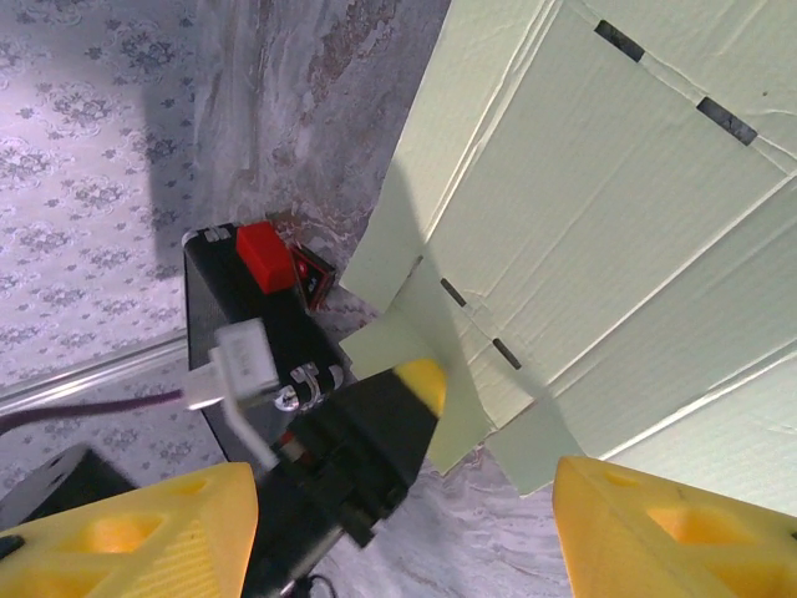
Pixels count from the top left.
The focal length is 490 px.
1. A card covers exactly one half of the image, right or left. Which half must it be if the part of the black case at (226,295) is showing?
right
2. Is a left pan the correct fix for the small red block at (262,248) being off-centre?
yes
